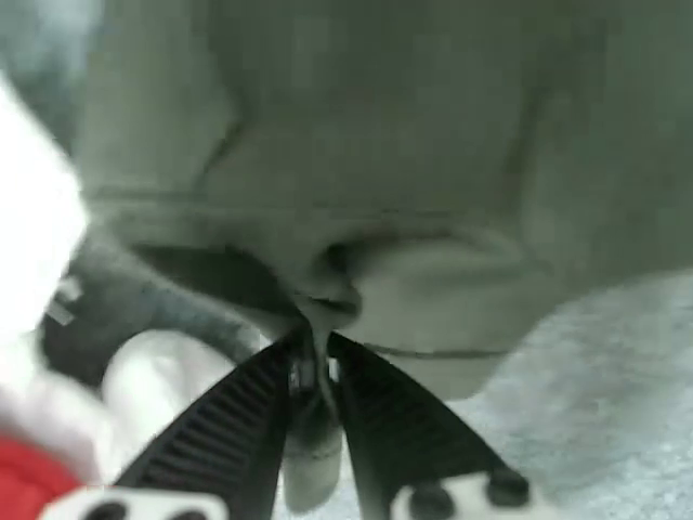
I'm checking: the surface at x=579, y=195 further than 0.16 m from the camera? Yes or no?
No.
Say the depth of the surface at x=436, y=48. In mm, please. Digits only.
106
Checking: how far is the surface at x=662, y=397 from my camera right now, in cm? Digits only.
17.8
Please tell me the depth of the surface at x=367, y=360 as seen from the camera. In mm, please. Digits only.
117
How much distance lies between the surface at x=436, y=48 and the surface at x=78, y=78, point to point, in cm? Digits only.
7.7
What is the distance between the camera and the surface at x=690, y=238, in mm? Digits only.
134
